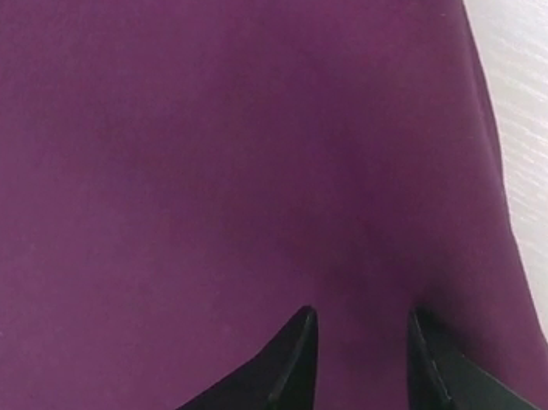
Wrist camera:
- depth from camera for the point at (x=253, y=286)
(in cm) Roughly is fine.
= 16
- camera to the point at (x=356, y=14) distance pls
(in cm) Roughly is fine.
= 13
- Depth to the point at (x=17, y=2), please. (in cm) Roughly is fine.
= 17
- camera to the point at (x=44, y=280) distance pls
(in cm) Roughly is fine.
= 19
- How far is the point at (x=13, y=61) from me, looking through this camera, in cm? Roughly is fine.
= 18
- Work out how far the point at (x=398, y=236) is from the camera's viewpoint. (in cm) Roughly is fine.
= 14
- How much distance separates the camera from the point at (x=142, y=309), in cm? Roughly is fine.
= 18
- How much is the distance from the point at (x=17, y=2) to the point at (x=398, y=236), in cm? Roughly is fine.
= 12
